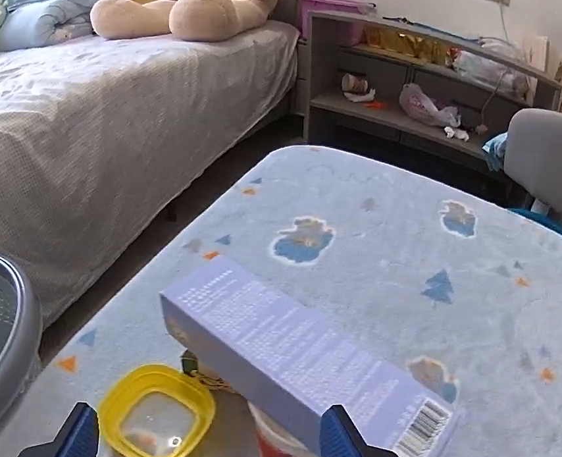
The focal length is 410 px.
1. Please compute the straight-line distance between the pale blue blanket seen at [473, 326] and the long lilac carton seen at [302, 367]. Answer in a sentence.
That's roughly 0.256 m.
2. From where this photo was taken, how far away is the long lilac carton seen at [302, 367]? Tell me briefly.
About 0.164 m from the camera.
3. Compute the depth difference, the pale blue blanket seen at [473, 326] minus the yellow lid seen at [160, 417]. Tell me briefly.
Just about 0.103 m.
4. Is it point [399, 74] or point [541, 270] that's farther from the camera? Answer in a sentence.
My answer is point [399, 74].
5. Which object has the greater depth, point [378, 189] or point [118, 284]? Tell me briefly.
Point [118, 284], I'd say.
